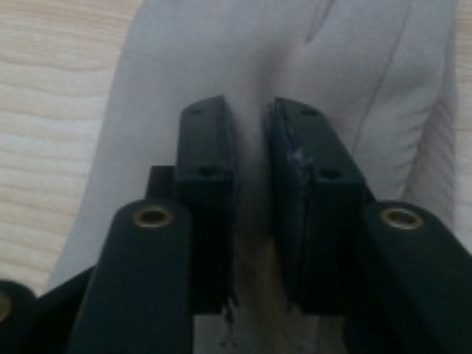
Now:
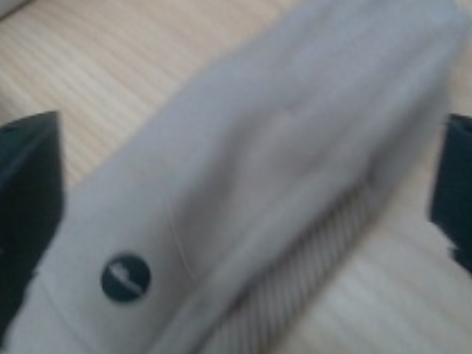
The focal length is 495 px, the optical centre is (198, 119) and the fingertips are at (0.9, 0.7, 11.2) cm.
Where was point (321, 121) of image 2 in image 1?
[359, 33]
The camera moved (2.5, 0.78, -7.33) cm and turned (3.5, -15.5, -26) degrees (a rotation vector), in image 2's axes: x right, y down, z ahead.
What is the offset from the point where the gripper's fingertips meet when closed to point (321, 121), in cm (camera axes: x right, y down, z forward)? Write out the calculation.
Match in image 1: (359, 33)
Lens distortion: small
Without the rotation = (359, 33) rotated by (-3.5, 15.5, 26) degrees = (539, 176)
Disparity in x = 539 - 321 = 218 px
Pixels from centre = 539 - 198 = 341 px
Depth = (focal length * move right - pixels from centre * move ahead) / disparity = (495 * 2.5 - 341 * (-7.33)) / 218 = (1237.5 - (-2499.53)) / 218 = 3737.03 / 218 = 17.1 cm
Right of the camera = (x - centre x) * depth / focal length = (321 - 198) * 17.1 / 495 = 4.2 cm
Down from the camera = (y - centre y) * depth / focal length = (121 - 119) * 17.1 / 495 = 0.1 cm
Offset = (right, down, depth) - fingertips = (4.2, 0.1, 17.1) - (0.9, 0.7, 11.2) = (3.3, -0.6, 5.9) cm
Is that point where the fingertips would close? no
